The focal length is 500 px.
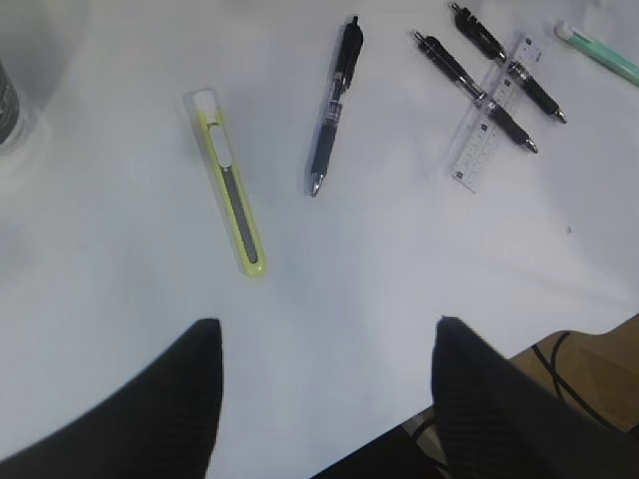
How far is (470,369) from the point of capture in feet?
0.310

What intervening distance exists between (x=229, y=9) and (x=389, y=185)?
0.568 feet

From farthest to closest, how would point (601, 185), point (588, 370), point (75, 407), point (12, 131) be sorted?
point (588, 370)
point (601, 185)
point (75, 407)
point (12, 131)

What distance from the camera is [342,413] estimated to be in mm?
352

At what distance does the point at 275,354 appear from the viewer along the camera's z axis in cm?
34.0

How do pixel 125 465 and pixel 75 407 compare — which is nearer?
pixel 125 465

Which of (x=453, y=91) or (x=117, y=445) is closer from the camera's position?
(x=117, y=445)

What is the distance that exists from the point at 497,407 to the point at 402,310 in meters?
0.299

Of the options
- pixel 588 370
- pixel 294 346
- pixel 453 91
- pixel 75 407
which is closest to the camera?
pixel 75 407

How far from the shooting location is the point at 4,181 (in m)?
0.293

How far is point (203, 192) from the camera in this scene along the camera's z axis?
33.3cm

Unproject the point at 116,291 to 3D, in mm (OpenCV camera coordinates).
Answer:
(-123, 32, 308)

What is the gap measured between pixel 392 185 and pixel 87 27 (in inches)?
9.28

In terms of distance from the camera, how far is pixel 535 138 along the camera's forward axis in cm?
44.5

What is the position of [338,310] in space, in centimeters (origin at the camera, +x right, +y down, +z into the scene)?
(1.4, 5.0, 36.0)

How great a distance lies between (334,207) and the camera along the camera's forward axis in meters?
0.367

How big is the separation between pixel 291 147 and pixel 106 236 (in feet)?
0.453

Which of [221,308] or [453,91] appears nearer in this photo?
[221,308]

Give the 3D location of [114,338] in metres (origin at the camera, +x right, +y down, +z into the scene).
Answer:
(-0.123, 0.059, 0.305)

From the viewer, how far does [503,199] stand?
42.4 centimetres

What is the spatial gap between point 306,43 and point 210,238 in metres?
0.165

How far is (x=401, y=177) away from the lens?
390 mm

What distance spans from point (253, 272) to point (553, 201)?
0.279 meters
